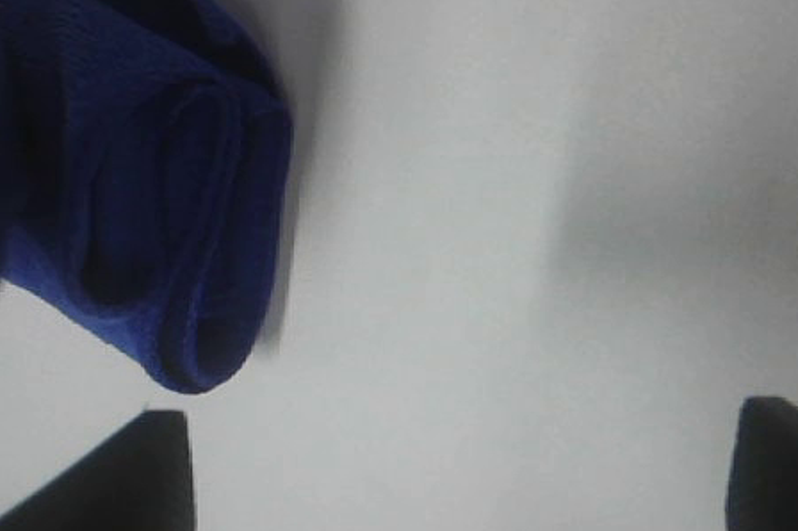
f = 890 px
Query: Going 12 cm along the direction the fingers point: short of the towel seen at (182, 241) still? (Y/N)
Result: N
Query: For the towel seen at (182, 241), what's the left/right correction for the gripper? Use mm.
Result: left by 55 mm
